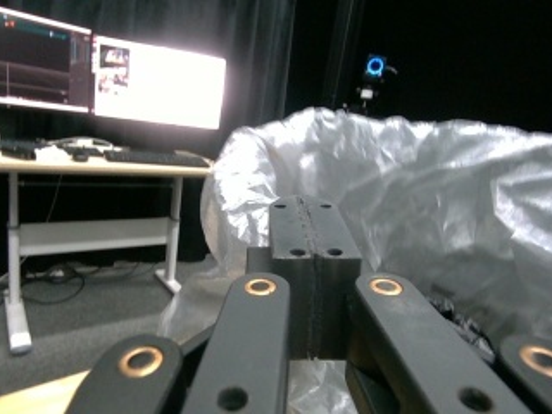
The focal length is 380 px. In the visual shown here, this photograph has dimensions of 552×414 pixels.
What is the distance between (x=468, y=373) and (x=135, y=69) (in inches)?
73.86

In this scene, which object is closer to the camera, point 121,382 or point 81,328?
point 121,382

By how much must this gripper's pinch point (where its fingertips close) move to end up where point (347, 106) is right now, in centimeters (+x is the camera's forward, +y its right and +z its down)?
(139.8, 28.0, -41.2)

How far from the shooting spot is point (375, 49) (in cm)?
147.3

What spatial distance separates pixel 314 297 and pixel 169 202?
208.0cm

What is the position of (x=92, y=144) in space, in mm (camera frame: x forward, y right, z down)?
(1681, -842, -288)

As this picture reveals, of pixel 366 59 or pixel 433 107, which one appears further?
pixel 366 59

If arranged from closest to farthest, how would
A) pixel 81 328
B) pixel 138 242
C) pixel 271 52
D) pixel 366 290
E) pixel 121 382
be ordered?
pixel 121 382 → pixel 366 290 → pixel 81 328 → pixel 138 242 → pixel 271 52

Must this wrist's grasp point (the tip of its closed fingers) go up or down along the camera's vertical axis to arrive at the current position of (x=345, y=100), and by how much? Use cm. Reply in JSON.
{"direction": "up", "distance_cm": 43.3}

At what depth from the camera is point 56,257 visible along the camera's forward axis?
199.0 cm

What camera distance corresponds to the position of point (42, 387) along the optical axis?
471 mm

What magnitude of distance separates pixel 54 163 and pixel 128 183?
2.020 ft

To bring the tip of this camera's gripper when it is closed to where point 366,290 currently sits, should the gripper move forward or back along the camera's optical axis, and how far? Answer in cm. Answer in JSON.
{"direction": "back", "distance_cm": 4.0}

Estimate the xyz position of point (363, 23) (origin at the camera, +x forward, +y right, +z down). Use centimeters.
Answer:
(147.2, 33.9, -71.8)

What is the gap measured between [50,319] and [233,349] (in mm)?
1871

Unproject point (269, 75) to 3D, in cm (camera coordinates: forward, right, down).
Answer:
(238.8, -4.0, -84.2)

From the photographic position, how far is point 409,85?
1339mm

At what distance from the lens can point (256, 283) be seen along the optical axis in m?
0.074

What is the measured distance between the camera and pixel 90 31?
5.142ft

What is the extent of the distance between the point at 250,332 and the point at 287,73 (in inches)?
99.99

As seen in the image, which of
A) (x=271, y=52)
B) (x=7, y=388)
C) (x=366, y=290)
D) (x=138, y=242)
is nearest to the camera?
(x=366, y=290)

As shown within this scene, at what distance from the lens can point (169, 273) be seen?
80.33 inches

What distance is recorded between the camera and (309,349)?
0.084 m

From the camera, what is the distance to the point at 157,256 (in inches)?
90.54

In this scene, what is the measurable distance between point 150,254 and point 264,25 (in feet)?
5.158

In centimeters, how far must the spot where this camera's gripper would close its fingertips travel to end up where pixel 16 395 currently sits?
52.5
